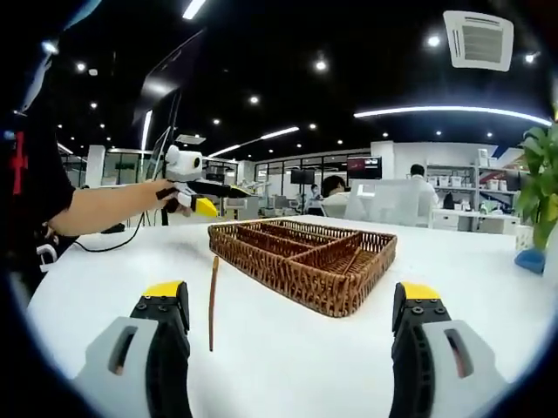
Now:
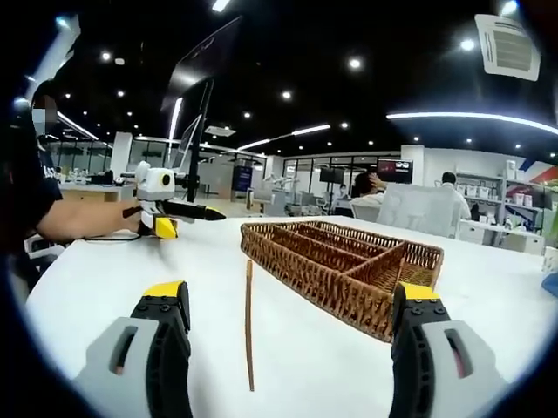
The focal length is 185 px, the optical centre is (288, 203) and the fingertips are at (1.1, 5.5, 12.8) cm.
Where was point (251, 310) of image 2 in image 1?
[215, 295]
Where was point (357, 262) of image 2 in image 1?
[307, 251]
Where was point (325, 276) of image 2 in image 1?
[272, 261]
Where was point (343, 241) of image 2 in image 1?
[301, 236]
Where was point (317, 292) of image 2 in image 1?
[269, 276]
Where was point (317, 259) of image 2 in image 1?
[275, 251]
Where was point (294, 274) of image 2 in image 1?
[251, 264]
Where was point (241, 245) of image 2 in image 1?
[209, 244]
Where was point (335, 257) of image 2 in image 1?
[289, 248]
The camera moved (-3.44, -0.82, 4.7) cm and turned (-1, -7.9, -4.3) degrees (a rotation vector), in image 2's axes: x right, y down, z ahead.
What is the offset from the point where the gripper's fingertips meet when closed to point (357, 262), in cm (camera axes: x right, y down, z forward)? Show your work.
Same point in image 1: (307, 251)
Lens distortion: too large to triangulate
Depth by eye: about 25.0 cm
Right of the camera: about 10.2 cm
Down from the camera: about 8.8 cm
From the fingertips = (right, down, depth) - fingertips = (10.2, 8.8, 25.0) - (1.1, 5.5, 12.8) = (9.1, 3.3, 12.2) cm
Between the fingers? no
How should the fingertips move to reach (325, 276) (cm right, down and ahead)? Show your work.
Same point in image 1: (272, 261)
Lens distortion: too large to triangulate
Depth by eye: about 19.0 cm
Right of the camera: about 4.2 cm
Down from the camera: about 8.1 cm
From the fingertips = (right, down, depth) - fingertips = (4.2, 8.1, 19.0) - (1.1, 5.5, 12.8) = (3.1, 2.6, 6.2) cm
Between the fingers? no
